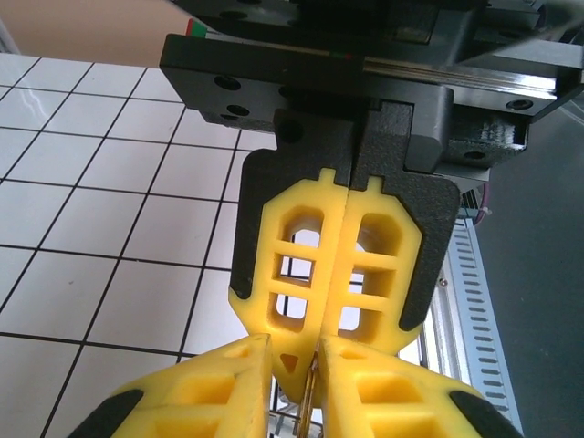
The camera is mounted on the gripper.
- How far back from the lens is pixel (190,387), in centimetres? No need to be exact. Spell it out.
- Seven centimetres.
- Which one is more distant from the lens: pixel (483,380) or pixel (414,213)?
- Pixel (483,380).
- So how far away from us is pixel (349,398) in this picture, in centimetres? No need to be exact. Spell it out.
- Six centimetres.
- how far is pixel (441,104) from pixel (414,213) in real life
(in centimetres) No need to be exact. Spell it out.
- Three centimetres.
